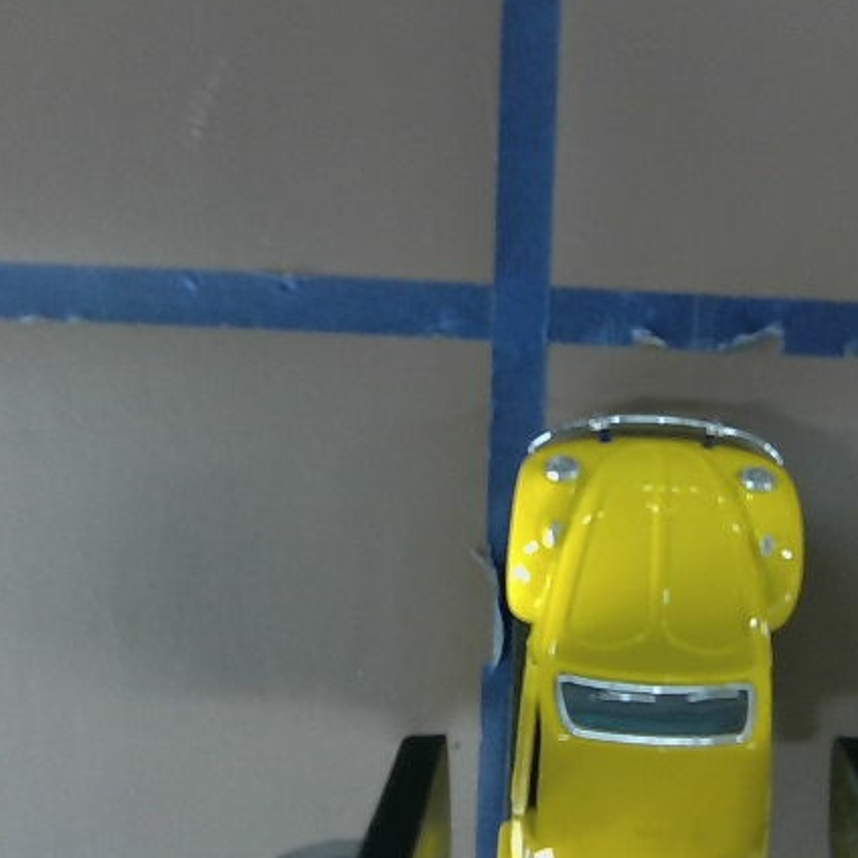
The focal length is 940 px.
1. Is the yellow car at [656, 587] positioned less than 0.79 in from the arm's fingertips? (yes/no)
No.
